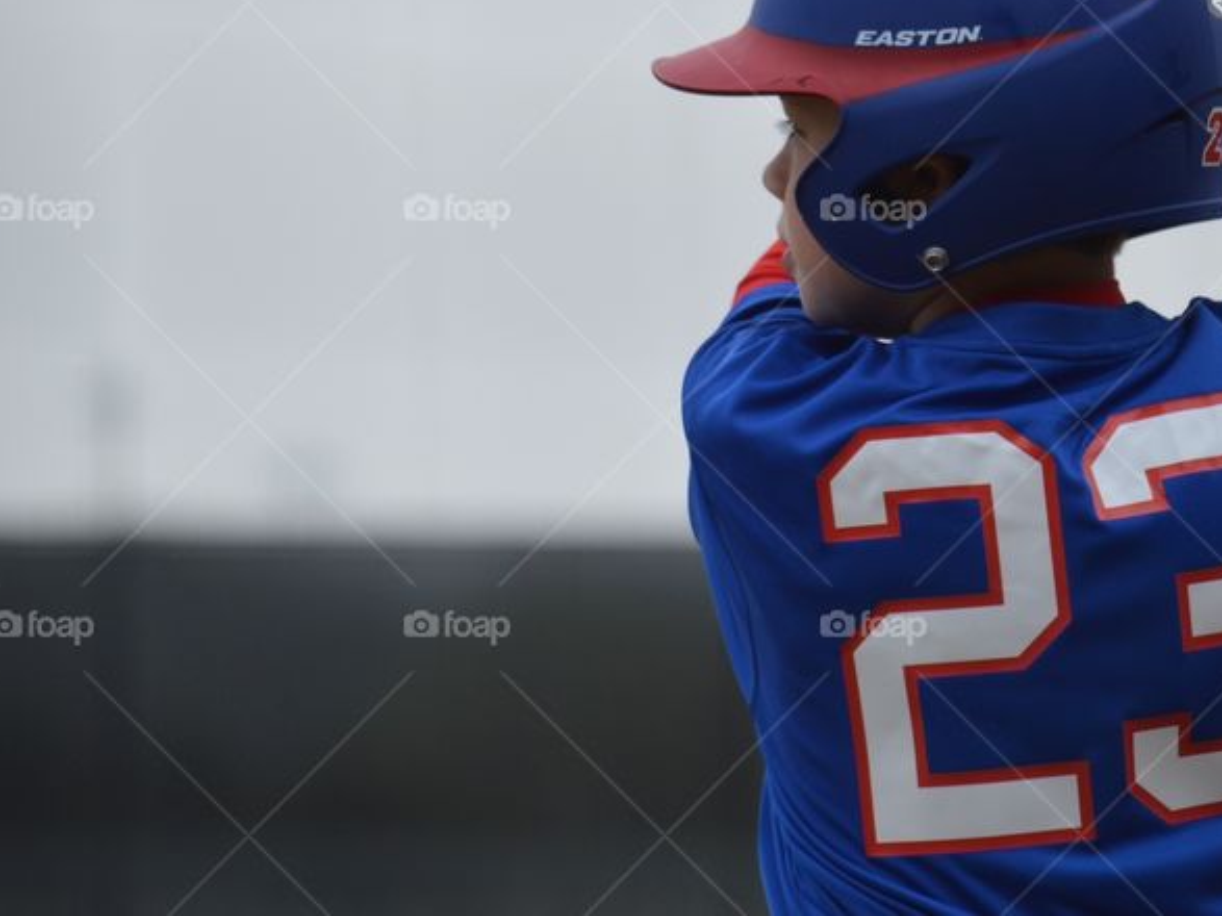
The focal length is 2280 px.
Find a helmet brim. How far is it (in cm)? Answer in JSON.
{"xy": [823, 67], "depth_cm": 105.3}
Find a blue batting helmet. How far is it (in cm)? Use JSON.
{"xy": [994, 48], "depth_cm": 103.1}
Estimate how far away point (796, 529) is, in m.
1.013
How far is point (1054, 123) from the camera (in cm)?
102.9
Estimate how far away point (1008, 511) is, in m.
0.994
